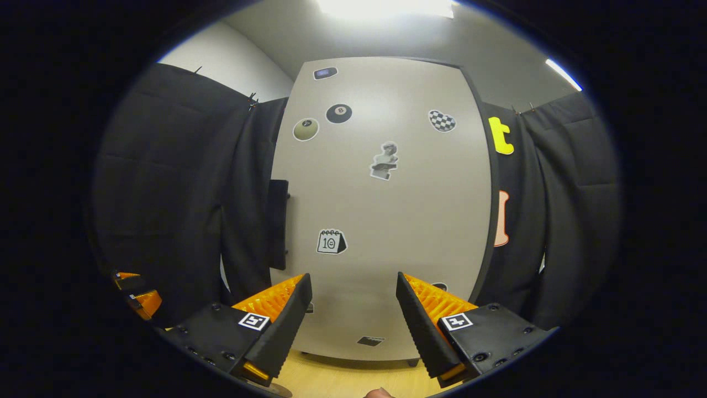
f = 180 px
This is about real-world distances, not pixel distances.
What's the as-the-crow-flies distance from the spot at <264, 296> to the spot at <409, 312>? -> 10.0 centimeters
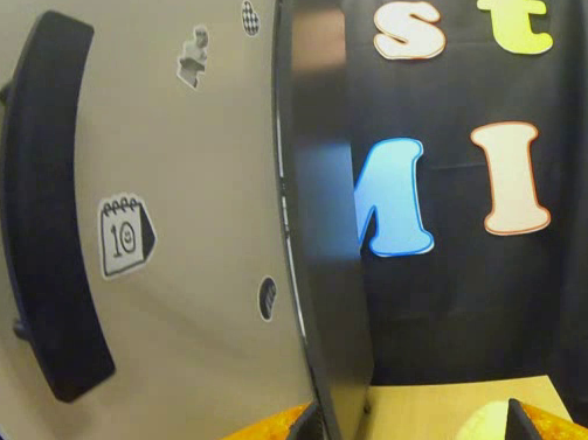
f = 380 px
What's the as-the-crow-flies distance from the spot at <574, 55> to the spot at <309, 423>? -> 104.2 centimeters
